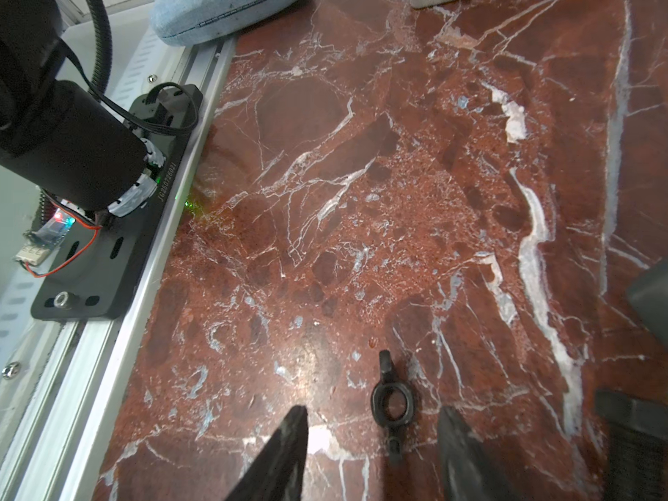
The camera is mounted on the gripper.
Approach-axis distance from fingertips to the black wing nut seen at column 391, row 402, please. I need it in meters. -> About 0.029 m
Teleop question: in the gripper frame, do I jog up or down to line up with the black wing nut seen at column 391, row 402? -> Down
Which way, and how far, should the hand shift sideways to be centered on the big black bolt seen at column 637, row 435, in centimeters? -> 9.2 cm to the right
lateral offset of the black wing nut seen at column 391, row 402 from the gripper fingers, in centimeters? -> 1.2 cm to the right
